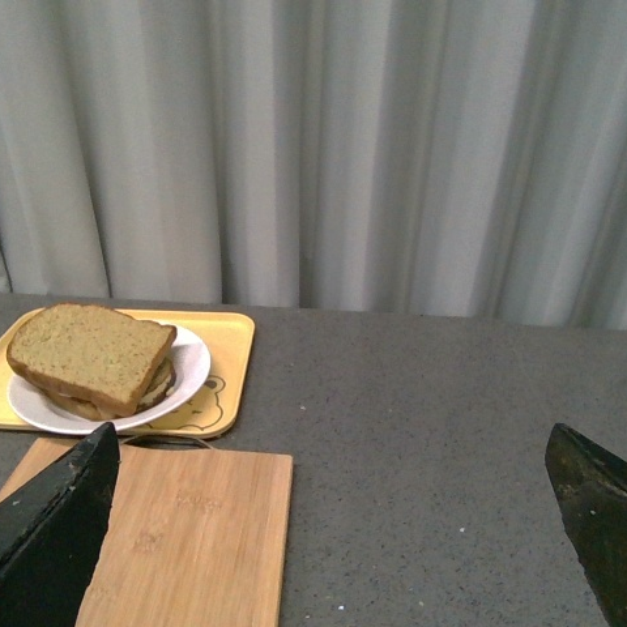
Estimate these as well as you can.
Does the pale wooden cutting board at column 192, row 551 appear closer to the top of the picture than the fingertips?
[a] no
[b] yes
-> [a]
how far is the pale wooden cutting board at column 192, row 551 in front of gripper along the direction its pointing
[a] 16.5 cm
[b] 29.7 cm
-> [a]
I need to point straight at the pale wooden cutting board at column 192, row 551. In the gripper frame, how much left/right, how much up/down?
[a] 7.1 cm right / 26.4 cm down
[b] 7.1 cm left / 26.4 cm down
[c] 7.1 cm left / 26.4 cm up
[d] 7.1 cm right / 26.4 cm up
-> [b]
